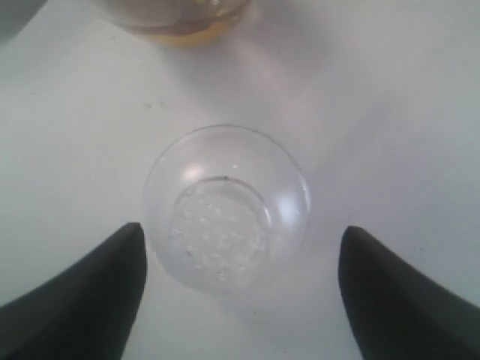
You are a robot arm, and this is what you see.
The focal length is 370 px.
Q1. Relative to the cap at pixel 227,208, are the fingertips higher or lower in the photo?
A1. lower

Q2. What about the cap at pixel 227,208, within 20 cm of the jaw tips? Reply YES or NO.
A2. YES

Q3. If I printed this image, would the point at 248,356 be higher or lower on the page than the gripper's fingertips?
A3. lower

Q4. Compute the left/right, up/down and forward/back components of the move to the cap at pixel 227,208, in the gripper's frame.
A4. left: 0.7 cm / down: 2.5 cm / forward: 8.9 cm

